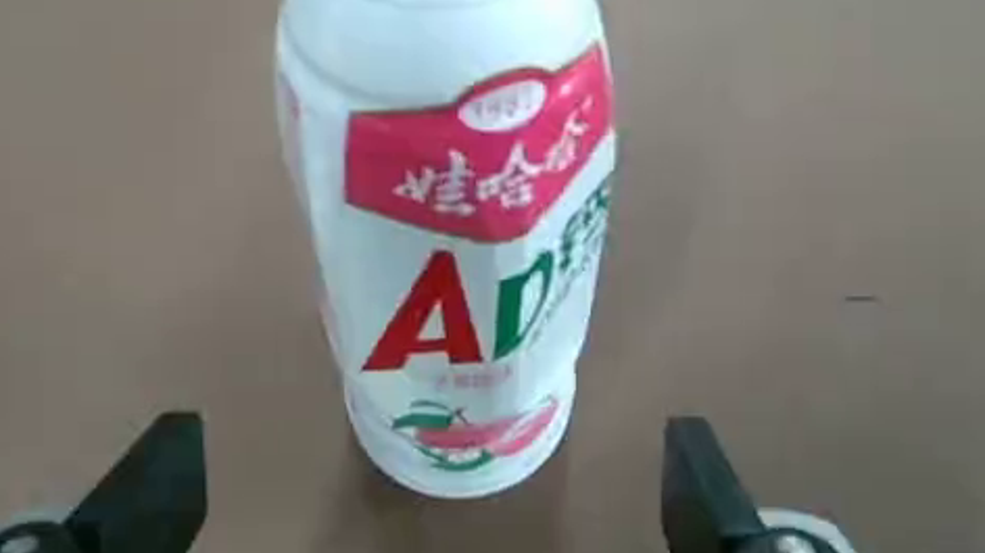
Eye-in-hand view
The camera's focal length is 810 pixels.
the pink-red label located at 474,167 fingertip range ... 6.3 cm.
end-effector offset to the bottle located at 447,130 ... Right 0.4 cm / up 6.1 cm / back 3.3 cm.
